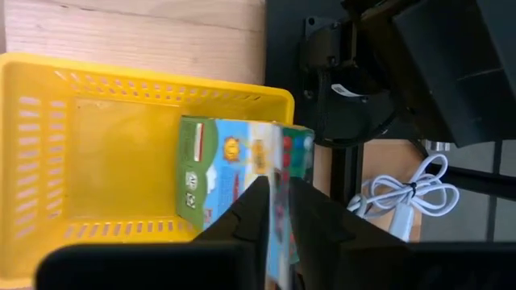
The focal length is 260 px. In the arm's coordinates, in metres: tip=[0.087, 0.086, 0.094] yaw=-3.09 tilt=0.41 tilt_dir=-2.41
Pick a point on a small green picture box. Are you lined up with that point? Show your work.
Small green picture box: pixel (235, 172)
Going straight down, the gripper lands at: (228, 153)
Gap right in the picture ≈ -0.013 m (measured parallel to the ground, though from here the point appears right of the landing spot)
Gap up in the picture ≈ 0.001 m
Picture right, in the arm's axes = (cos(yaw), sin(yaw)) = (cos(-3.09), sin(-3.09)) = (-0.999, -0.052)
Picture up, in the arm's axes = (-sin(yaw), cos(yaw)) = (0.052, -0.999)
Move = gap right × picture right + gap up × picture up = -0.013 × (-0.999, -0.052) + 0.001 × (0.052, -0.999) = (0.013, 0.000) m
Target = tip + move = (0.087, 0.086) + (0.013, 0.000) = (0.100, 0.086) m
Length of the move = √(0.013² + 0.000²) = 0.013 m
Lined up (within 0.02 m)? 0.013 < 0.02, so yes
